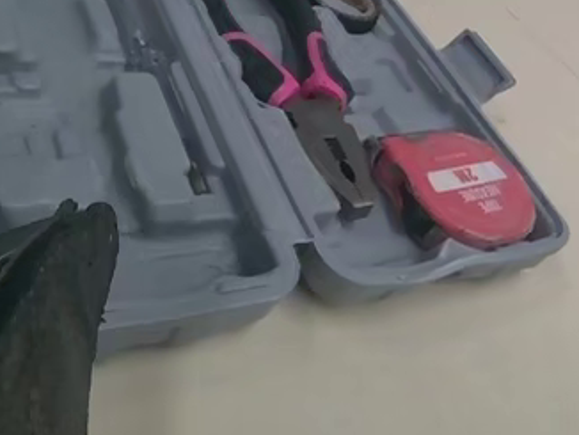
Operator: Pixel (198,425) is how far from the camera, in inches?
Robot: Pixel (198,425) is at a depth of 8.1in.
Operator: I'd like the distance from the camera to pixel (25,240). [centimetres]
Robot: The estimated depth of pixel (25,240) from the camera is 7.7cm.
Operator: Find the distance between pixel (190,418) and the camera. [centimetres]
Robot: Pixel (190,418) sits 20.6cm from the camera.
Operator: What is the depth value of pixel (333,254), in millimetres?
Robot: The estimated depth of pixel (333,254) from the camera is 234mm.
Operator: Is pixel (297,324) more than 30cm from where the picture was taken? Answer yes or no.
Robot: No
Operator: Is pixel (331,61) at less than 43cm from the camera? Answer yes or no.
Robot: Yes
